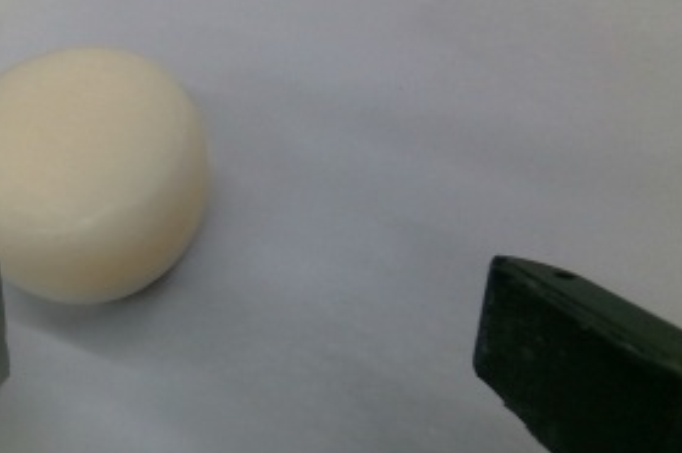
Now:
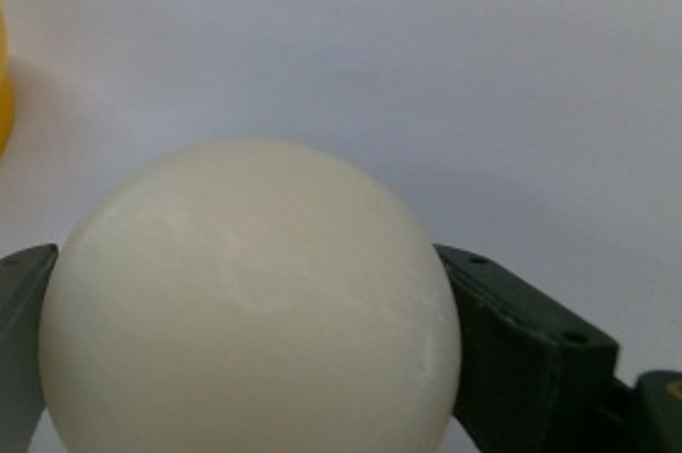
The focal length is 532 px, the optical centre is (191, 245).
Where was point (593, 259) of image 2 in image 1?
[345, 53]
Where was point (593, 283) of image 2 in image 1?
[343, 69]
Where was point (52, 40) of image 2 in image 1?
out of view
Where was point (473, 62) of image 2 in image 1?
out of view
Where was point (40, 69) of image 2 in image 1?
out of view
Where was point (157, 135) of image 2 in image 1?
out of view
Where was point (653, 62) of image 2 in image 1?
out of view
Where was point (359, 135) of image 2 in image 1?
out of view
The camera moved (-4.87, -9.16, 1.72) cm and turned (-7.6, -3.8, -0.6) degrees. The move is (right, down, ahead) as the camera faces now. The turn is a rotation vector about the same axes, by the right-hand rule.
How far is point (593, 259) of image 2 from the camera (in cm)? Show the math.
Same point in image 1: (345, 53)
Lens distortion: small
With the camera's turn undone = (345, 53) rotated by (7.6, 3.8, 0.6) degrees = (397, -35)
Parallax in y = -35 - 259 = -294 px
Pixels from centre = -35 - 245 = -280 px
Depth = (focal length · move down - pixels from centre · move ahead) / parallax = (532 · (-9.16) - (-280) · 1.72) / (-294) = (-4873.12 - (-481.6)) / (-294) = -4391.52 / (-294) = 14.9 cm
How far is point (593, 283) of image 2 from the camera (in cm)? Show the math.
Same point in image 1: (343, 69)
Lens distortion: small
With the camera's turn undone = (343, 69) rotated by (7.6, 3.8, 0.6) degrees = (394, -17)
Parallax in y = -17 - 283 = -300 px
Pixels from centre = -17 - 245 = -262 px
Depth = (focal length · move down - pixels from centre · move ahead) / parallax = (532 · (-9.16) - (-262) · 1.72) / (-300) = (-4873.12 - (-450.64)) / (-300) = -4422.48 / (-300) = 14.7 cm
